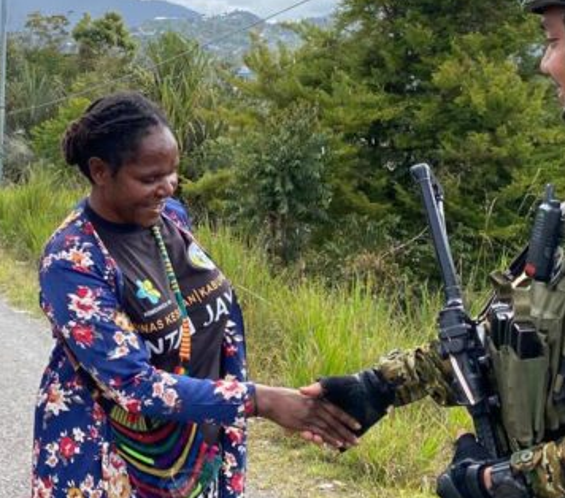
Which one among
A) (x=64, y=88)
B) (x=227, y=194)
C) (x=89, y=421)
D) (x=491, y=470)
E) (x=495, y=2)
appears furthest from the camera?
(x=64, y=88)

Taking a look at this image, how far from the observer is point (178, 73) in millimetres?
17229

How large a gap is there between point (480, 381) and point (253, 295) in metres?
5.31

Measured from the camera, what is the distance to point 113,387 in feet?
6.82

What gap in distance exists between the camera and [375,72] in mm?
16802

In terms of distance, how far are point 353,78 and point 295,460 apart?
39.6 ft

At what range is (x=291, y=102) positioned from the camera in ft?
54.5

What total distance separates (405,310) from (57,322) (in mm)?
7377

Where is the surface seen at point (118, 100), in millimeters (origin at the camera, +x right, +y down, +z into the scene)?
(-347, -314, 2209)

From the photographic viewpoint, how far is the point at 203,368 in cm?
232

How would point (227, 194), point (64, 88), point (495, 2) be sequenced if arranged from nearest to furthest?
1. point (227, 194)
2. point (495, 2)
3. point (64, 88)

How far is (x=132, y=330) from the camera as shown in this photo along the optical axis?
2.14 meters

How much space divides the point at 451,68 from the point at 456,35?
39.9 inches

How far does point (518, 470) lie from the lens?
1.76 meters

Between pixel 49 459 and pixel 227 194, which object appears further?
pixel 227 194

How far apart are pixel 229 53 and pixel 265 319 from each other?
12.1 m

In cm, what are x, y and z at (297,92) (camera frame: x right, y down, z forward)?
(22, -246, 1668)

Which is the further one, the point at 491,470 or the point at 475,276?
the point at 475,276

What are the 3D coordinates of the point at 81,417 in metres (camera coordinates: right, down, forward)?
(-0.41, 0.35, 2.16)

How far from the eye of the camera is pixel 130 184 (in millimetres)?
2160

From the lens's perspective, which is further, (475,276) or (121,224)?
(475,276)

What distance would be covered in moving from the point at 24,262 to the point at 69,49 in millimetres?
24116

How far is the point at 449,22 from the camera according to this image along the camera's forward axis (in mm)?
16629
